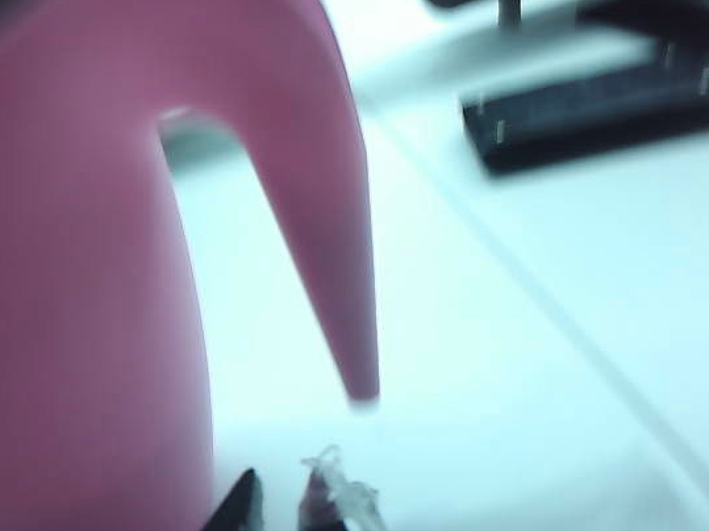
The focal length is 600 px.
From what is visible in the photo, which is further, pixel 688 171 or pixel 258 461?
pixel 688 171

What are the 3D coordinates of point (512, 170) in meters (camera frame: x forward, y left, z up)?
(0.427, -0.112, 0.068)

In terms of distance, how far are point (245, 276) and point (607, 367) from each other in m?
0.221

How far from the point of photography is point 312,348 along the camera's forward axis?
1.080 ft

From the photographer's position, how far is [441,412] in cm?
28.2

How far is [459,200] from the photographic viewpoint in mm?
411

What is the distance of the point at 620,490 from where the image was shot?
23.8 centimetres

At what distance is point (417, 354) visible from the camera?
12.27 inches

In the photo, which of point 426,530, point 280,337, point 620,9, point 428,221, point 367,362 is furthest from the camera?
point 620,9

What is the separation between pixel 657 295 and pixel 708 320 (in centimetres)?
2.6

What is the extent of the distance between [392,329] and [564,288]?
9.6 cm

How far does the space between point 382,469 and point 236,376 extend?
0.329ft

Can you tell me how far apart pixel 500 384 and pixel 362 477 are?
0.079 metres

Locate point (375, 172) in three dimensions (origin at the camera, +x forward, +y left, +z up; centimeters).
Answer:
(46.3, -1.6, 7.2)

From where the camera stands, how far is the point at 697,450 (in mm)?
245

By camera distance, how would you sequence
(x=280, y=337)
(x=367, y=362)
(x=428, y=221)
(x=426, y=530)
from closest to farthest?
(x=367, y=362) → (x=426, y=530) → (x=280, y=337) → (x=428, y=221)

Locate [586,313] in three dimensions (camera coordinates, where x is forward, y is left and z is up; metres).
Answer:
(0.312, -0.119, -0.024)

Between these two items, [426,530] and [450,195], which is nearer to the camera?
[426,530]

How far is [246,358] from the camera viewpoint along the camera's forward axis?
333 mm

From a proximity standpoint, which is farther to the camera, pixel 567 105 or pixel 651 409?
pixel 567 105

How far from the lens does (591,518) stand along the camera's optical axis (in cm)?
23.2

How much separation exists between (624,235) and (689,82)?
0.483 feet

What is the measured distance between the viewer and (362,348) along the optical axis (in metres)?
0.200
